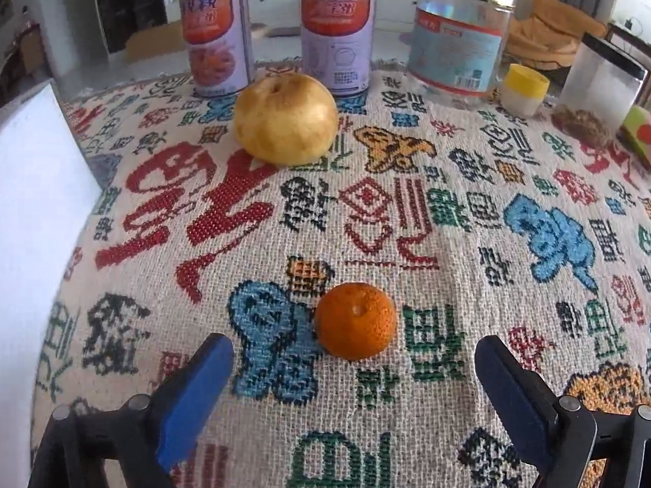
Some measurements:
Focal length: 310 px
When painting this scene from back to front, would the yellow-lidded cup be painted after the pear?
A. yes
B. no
B
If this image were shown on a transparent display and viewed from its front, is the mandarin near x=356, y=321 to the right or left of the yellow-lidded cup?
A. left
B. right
A
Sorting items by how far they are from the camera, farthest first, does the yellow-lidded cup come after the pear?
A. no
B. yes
A
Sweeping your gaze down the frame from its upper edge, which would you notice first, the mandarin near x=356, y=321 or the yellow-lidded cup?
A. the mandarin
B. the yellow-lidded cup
B
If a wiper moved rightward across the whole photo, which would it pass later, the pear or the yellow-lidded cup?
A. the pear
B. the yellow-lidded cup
B
